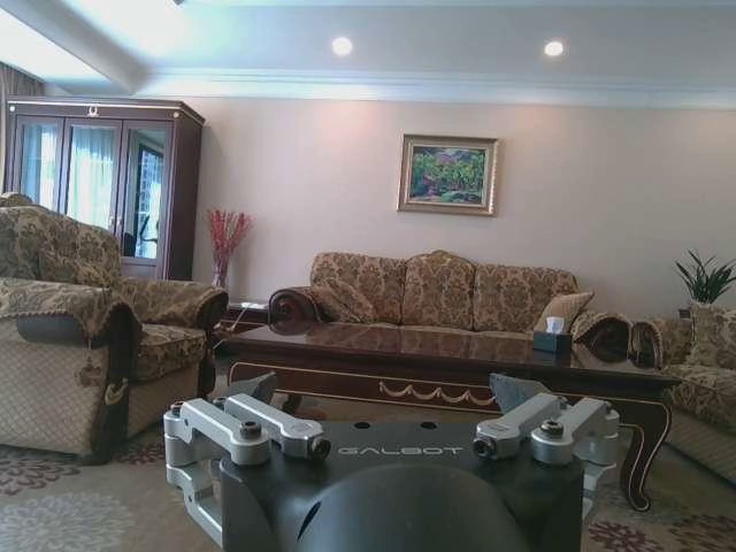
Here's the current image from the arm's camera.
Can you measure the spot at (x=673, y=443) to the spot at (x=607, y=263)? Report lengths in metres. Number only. 1.7
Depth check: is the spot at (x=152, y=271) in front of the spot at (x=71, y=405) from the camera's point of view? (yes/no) no
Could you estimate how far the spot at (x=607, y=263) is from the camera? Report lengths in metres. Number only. 3.6
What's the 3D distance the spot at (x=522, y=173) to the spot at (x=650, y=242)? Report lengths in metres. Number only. 1.1
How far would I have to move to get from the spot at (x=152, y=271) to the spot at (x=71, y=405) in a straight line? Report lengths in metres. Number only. 2.1
